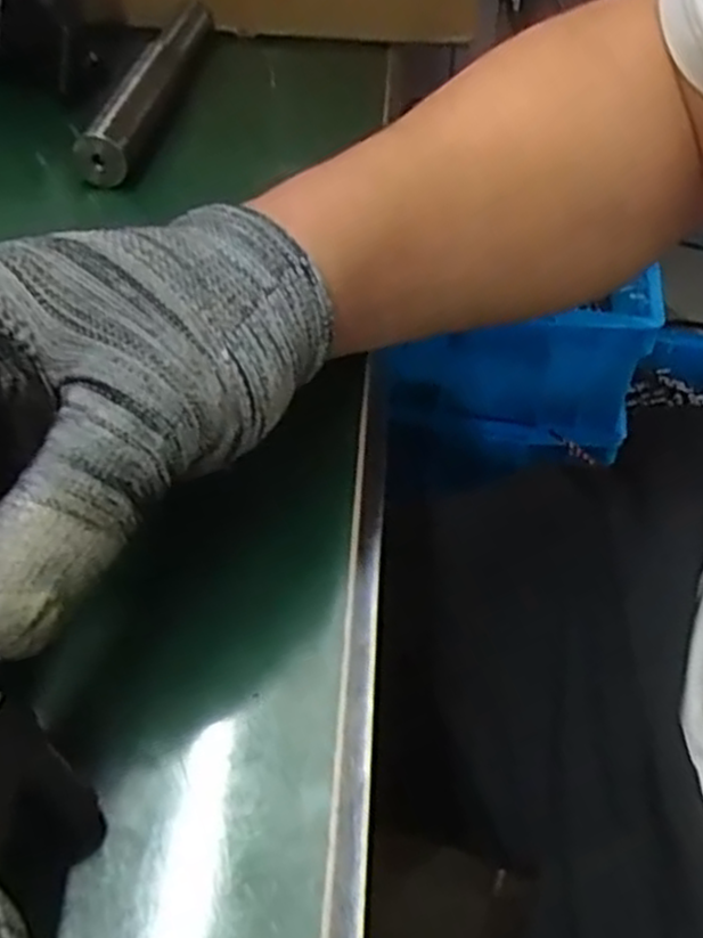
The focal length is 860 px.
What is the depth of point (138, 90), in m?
0.433
